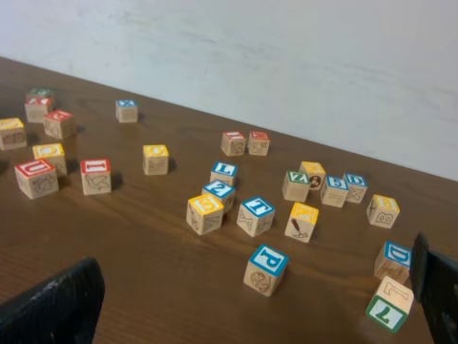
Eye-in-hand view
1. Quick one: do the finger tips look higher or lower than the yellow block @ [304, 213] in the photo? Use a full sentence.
The finger tips are lower in the photo.
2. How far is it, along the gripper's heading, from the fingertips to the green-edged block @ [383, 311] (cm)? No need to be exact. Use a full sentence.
Projected onto the approach axis, the distance from the fingertips to the green-edged block @ [383, 311] comes to 13 cm.
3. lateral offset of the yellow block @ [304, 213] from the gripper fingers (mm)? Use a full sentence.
To line the gripper up with the yellow block @ [304, 213], it needs to move 58 mm to the right.
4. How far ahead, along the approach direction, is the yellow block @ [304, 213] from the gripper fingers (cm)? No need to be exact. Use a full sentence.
For the fingertips to be even with the yellow block @ [304, 213], the arm must advance 24 cm.
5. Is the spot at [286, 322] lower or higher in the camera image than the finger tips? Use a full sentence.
In the camera image, the spot at [286, 322] appears lower than the finger tips.
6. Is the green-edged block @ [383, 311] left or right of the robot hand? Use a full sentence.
To line up with the green-edged block @ [383, 311], the gripper must shift right.
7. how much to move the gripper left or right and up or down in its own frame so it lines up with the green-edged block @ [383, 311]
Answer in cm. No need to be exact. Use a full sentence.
The alignment correction needed for the green-edged block @ [383, 311] in the end effector's frame is 12 cm to the right and 17 cm down.
